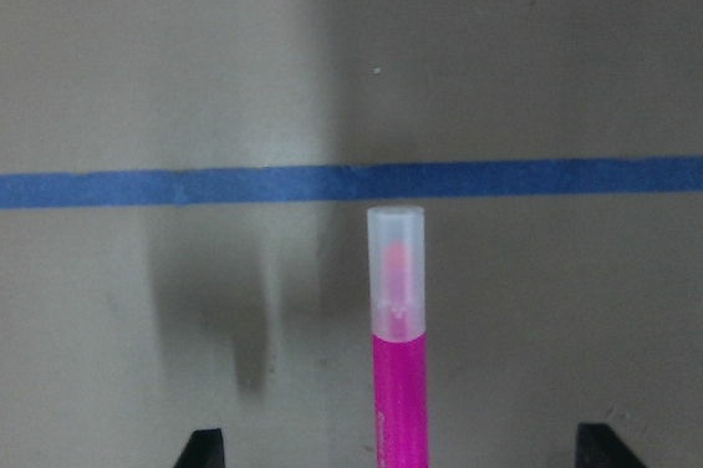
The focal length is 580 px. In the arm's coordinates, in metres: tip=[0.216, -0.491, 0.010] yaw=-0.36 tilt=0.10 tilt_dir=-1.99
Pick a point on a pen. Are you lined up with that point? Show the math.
Pen: at (397, 403)
Going straight down, the gripper lands at: (394, 423)
Offset right in the picture: about 0.001 m
Offset up in the picture: about 0.007 m
Picture right, in the arm's axes = (cos(yaw), sin(yaw)) = (cos(-0.36), sin(-0.36)) = (0.936, -0.352)
Picture up, in the arm's axes = (-sin(yaw), cos(yaw)) = (0.352, 0.936)
Move = offset right * picture right + offset up * picture up = 0.001 * (0.936, -0.352) + 0.007 * (0.352, 0.936) = (0.003, 0.006) m
Target = tip + move = (0.216, -0.491) + (0.003, 0.006) = (0.219, -0.485) m
Length of the move = sqrt(0.003^2 + 0.006^2) = 0.007 m
Lined up (within 0.02 m)? 0.007 < 0.02, so yes
